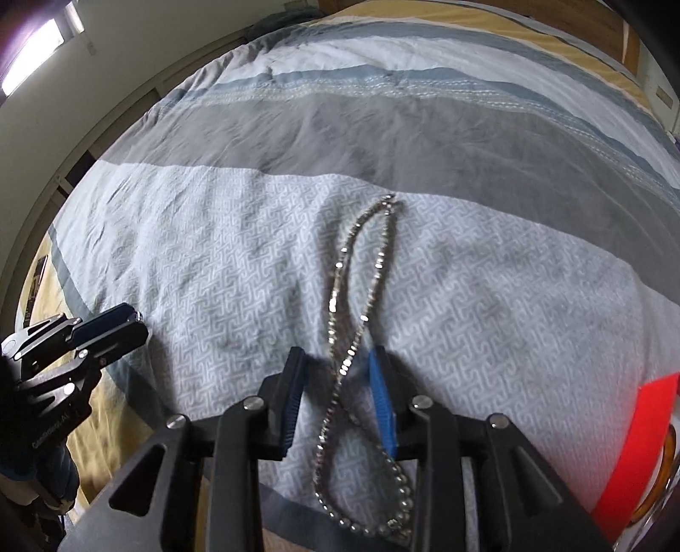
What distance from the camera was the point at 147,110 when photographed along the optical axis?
0.80 m

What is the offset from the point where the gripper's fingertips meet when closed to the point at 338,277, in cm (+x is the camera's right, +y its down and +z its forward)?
(0.0, -4.1, 0.0)

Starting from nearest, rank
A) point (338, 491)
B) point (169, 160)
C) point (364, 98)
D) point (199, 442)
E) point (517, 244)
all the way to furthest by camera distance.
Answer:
point (199, 442)
point (338, 491)
point (517, 244)
point (364, 98)
point (169, 160)

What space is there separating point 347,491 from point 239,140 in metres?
0.30

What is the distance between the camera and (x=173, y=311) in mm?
145

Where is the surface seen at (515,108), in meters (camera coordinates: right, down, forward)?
(0.185, -0.184, 0.173)

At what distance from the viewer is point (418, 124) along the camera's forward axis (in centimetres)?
18.0

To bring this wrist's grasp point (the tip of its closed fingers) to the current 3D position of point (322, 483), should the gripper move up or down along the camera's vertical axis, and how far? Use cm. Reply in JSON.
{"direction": "down", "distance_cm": 4.9}

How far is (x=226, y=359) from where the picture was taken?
0.406ft

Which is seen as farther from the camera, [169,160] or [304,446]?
[169,160]

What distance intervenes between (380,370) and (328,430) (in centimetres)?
3.6

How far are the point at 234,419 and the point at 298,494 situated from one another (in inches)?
2.27

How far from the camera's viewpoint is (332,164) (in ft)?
0.57

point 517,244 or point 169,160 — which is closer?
point 517,244

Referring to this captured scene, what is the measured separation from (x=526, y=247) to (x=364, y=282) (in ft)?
0.31

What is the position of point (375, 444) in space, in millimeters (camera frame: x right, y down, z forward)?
(16, 66, 93)

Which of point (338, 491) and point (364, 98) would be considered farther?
point (364, 98)

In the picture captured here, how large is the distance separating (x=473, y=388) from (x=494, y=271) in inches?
2.33

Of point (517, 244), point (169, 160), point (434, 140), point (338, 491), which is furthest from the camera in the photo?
point (169, 160)

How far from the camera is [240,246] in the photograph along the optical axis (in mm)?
154

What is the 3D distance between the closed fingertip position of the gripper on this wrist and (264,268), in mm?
63

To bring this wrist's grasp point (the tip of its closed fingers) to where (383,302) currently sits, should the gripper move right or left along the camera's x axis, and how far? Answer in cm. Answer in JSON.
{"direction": "right", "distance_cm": 2.1}

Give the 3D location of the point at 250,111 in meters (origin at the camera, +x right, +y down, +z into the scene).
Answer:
(-0.109, -0.224, 0.266)

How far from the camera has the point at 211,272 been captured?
151 mm

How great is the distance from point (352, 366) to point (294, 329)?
0.108 feet

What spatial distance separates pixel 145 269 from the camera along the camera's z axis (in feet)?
0.56

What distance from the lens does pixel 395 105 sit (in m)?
0.20
